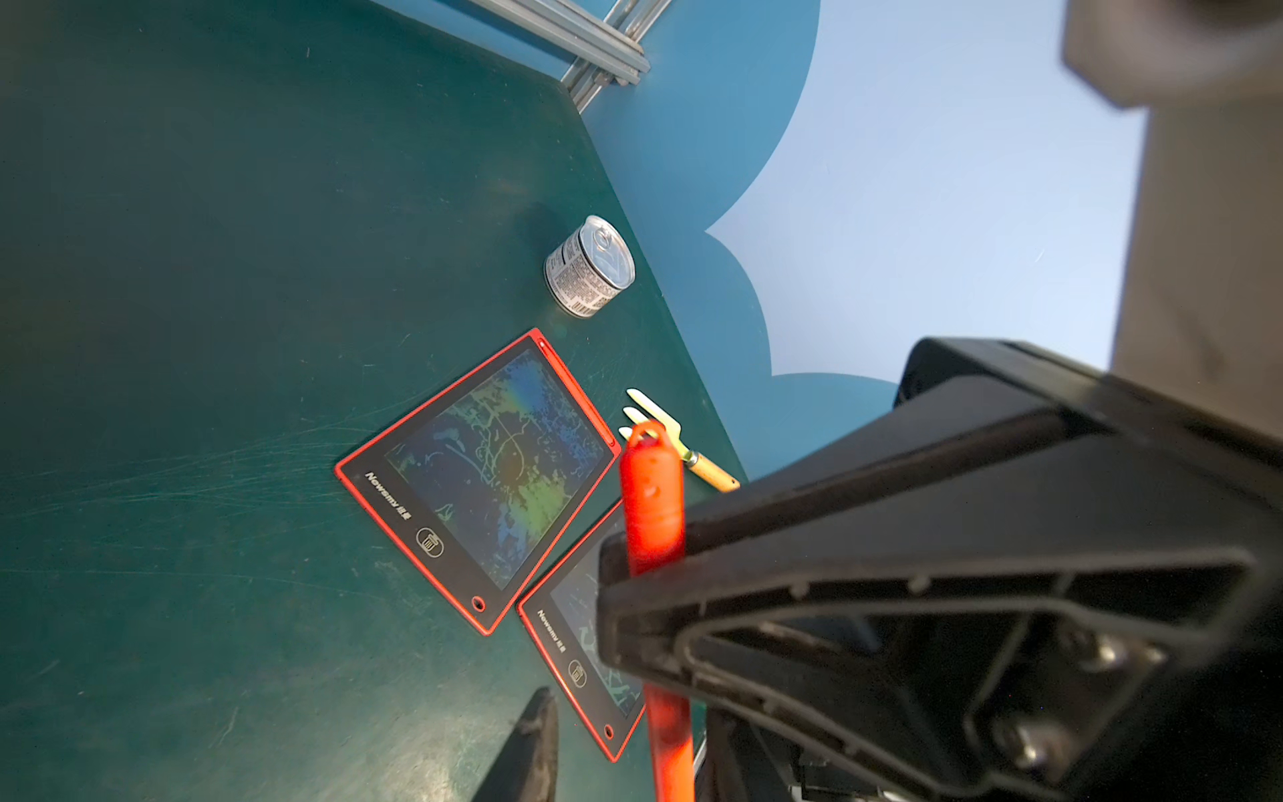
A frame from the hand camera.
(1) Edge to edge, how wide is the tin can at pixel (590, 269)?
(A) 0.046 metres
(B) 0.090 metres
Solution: B
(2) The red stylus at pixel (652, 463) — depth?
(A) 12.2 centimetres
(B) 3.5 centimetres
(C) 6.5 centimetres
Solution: C
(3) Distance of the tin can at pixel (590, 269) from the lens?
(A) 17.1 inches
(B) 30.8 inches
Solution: A
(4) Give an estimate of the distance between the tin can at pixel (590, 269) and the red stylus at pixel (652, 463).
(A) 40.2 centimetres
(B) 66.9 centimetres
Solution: A
